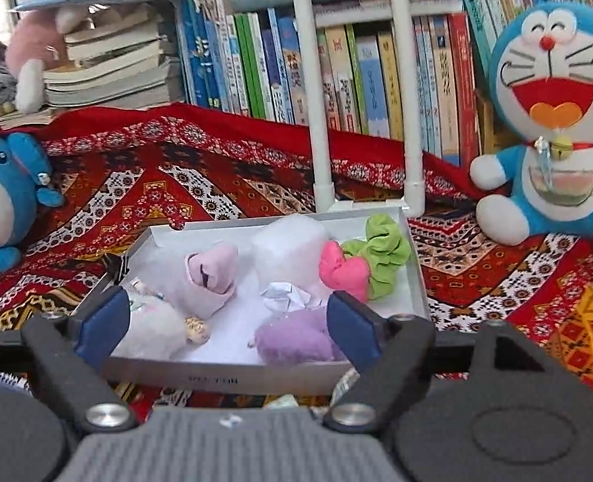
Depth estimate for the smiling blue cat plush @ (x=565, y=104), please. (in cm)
32.0
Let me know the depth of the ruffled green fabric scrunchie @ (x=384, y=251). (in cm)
36.3
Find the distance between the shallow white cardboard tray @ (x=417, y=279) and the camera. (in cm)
34.5
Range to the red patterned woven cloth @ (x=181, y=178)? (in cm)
50.8
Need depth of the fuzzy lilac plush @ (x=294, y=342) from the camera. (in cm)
27.4
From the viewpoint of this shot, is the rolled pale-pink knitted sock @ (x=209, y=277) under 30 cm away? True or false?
False.
